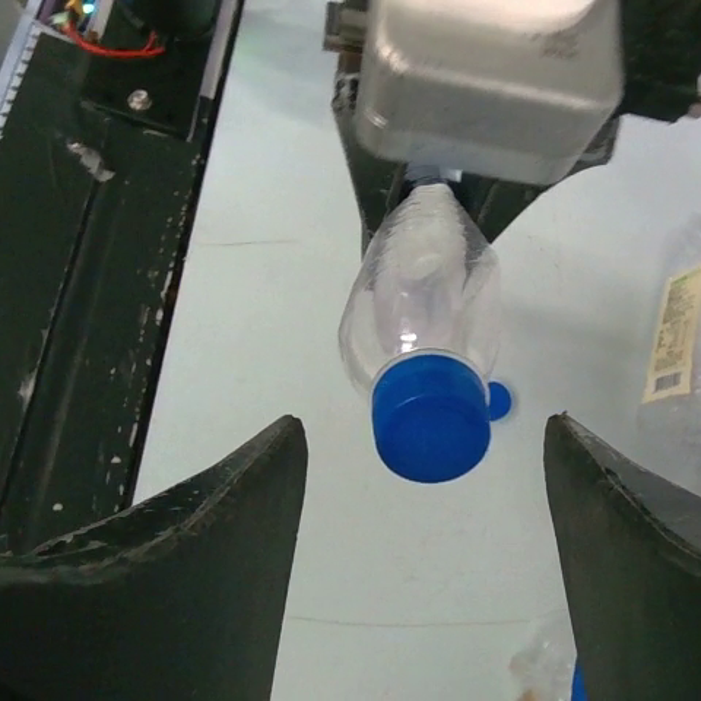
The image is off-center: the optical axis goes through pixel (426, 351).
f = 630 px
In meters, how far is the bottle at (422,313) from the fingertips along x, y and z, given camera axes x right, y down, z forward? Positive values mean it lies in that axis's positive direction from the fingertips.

(0.000, -0.028, 0.027)

